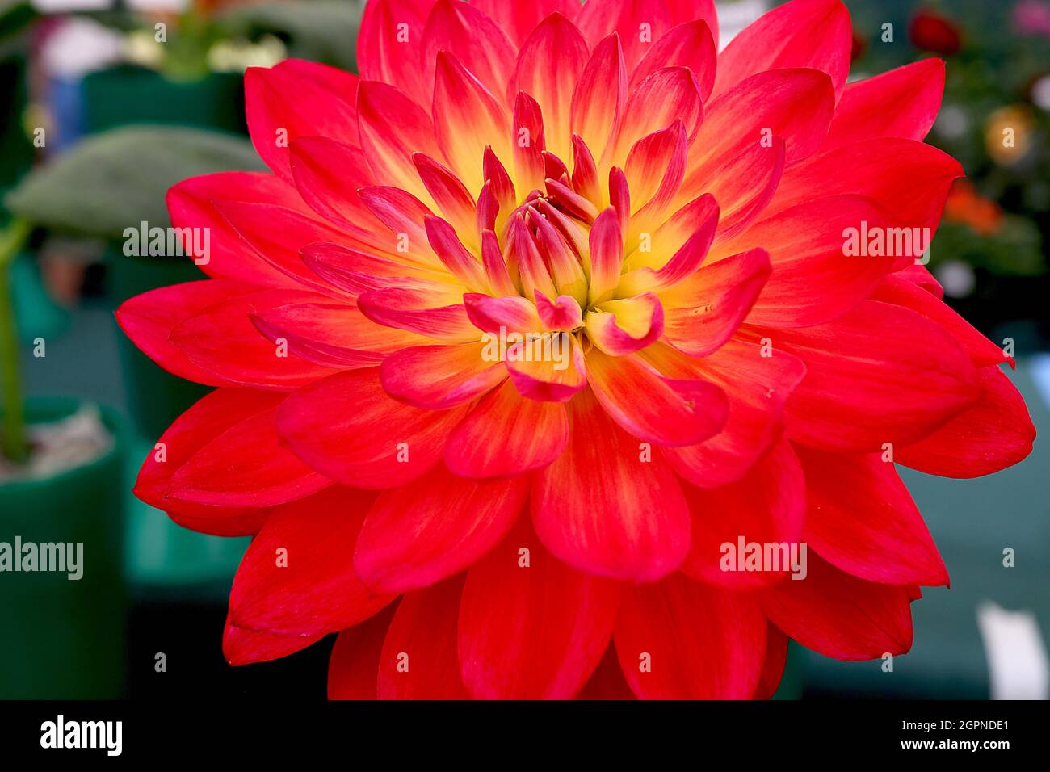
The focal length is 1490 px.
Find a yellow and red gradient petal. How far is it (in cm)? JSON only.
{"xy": [611, 501], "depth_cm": 22.4}
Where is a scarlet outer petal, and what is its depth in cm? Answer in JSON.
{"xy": [875, 378], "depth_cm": 21.8}
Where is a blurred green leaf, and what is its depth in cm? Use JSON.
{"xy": [123, 178], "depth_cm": 33.2}
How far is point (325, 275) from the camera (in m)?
0.235
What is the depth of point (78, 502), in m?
0.400
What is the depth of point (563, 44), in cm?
24.4
